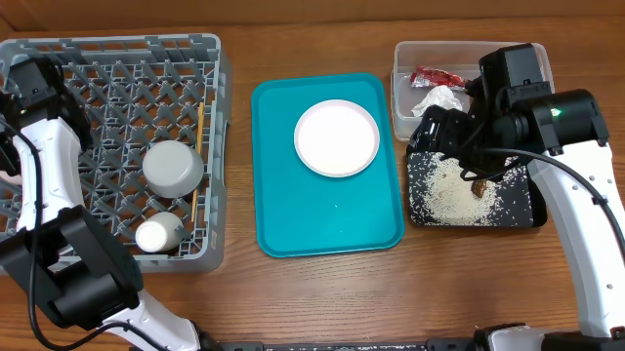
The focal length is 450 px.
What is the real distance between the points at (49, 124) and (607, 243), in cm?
63.2
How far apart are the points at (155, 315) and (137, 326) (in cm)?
3.7
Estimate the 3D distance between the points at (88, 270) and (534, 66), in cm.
54.4
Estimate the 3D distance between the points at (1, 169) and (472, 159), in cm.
74.8
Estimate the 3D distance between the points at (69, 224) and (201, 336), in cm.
33.7
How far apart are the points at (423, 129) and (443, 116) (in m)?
0.035
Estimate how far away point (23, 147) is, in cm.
54.4
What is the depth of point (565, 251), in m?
0.447
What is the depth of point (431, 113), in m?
0.629
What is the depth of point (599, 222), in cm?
41.1
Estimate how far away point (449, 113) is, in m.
0.613
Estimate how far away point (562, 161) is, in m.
0.428
